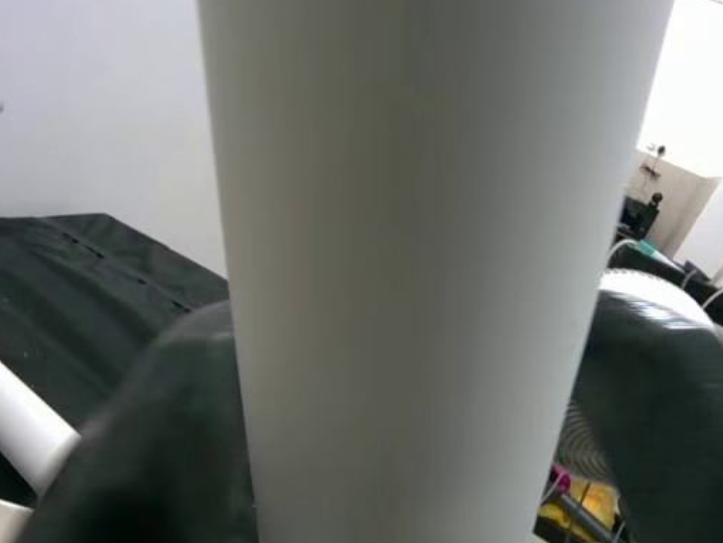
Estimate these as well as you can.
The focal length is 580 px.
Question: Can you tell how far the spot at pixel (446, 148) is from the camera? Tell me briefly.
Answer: Estimated at 5 centimetres.

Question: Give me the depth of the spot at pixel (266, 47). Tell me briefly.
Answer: I'd estimate 5 centimetres.

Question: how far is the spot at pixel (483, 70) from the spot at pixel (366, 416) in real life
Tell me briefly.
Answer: Just about 3 centimetres.

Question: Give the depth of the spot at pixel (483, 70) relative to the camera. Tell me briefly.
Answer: Close to 5 centimetres.

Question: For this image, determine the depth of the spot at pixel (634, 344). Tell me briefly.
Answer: 7 centimetres or so.

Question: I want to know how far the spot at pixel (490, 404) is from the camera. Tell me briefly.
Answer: 6 centimetres, roughly.

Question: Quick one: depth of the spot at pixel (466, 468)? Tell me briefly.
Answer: It's 6 centimetres away.

